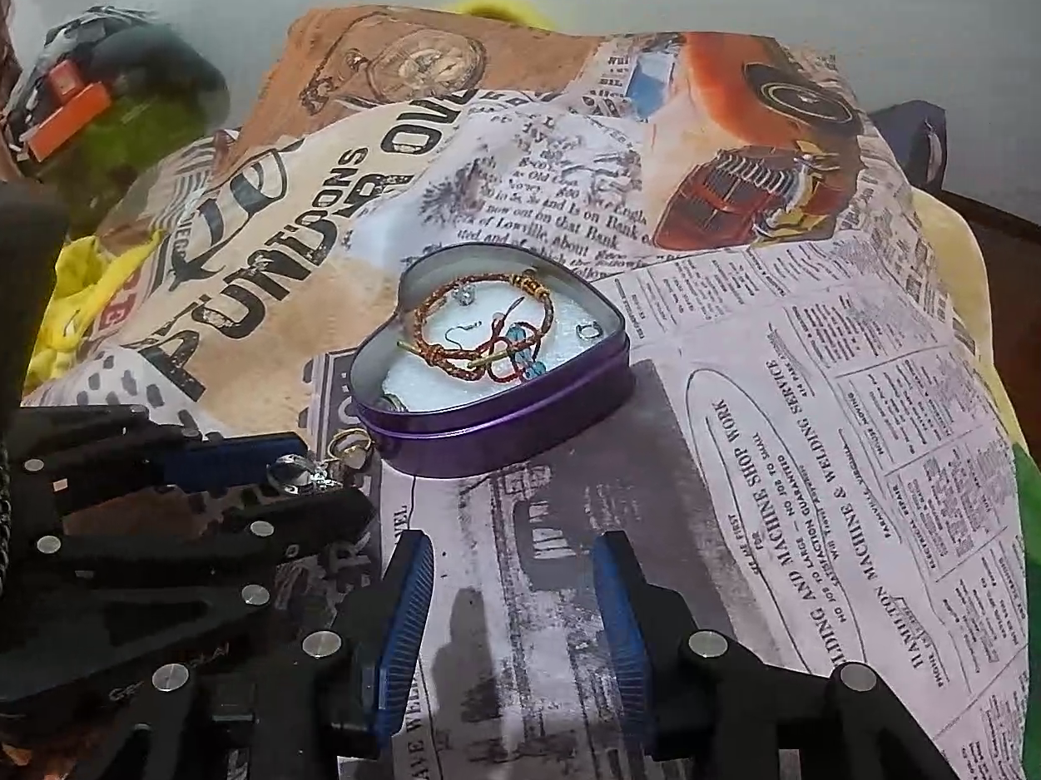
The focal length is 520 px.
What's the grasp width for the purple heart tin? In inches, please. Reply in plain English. The purple heart tin measures 3.8 inches across.
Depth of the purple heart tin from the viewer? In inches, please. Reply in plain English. The camera sees the purple heart tin at a depth of 6.6 inches.
